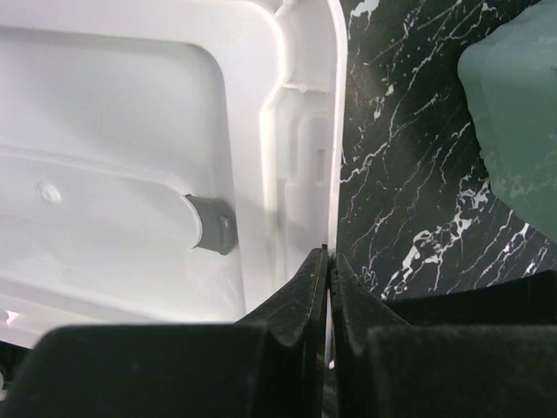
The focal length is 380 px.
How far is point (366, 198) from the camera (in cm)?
35.7
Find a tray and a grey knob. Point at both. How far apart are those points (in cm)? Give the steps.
Tray: pixel (145, 156), depth ≈ 17.0 cm
Grey knob: pixel (213, 223), depth ≈ 17.3 cm
Difference across the image ≈ 4.3 cm
Depth difference = 17.3 − 17.0 = 0.3 cm
Straight-line distance = √(difference across the image² + depth difference²) = √(4.3² + 0.3²) = 4.3 cm
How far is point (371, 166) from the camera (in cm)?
34.3
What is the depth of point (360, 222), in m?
0.367
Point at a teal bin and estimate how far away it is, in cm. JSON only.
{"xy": [528, 131], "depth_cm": 26.9}
